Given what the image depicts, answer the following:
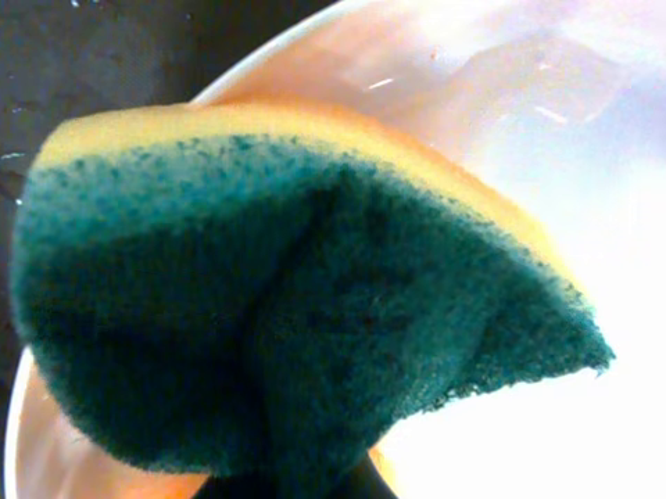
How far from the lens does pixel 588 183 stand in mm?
96

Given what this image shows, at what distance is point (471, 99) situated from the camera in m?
0.09

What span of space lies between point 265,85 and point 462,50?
0.04m

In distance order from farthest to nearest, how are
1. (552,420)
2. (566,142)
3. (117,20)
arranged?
(552,420) → (566,142) → (117,20)

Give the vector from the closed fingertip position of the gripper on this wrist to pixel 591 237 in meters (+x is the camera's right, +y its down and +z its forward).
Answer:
(0.063, -0.036, 0.005)

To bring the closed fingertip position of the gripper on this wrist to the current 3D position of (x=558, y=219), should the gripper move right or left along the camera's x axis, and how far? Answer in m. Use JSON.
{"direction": "right", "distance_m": 0.055}

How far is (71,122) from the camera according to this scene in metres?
0.07

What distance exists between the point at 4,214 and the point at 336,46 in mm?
65

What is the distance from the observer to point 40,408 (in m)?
0.09

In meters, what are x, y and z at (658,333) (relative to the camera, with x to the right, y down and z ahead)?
(0.075, 0.020, 0.109)

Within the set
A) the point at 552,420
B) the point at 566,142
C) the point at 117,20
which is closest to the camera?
the point at 117,20

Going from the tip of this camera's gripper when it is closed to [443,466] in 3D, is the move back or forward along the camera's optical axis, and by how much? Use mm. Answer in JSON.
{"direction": "forward", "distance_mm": 18}

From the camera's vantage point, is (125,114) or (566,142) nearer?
(125,114)

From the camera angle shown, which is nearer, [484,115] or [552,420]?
[484,115]

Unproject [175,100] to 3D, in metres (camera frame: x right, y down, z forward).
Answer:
(-0.027, -0.025, 0.075)

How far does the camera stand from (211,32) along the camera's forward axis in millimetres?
73

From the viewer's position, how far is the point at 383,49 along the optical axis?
0.260 ft

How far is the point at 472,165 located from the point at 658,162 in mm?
40

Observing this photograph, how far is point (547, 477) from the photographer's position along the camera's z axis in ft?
0.39

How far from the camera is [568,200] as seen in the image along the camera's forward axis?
97mm

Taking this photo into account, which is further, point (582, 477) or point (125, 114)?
point (582, 477)

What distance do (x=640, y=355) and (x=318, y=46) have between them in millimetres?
102

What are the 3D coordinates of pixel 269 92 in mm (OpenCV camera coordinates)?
(-11, -27, 77)

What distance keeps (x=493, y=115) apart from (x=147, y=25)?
64 millimetres

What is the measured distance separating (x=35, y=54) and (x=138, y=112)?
1.8 cm

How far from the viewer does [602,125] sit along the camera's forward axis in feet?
0.30

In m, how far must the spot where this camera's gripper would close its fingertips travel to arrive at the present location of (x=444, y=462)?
0.04
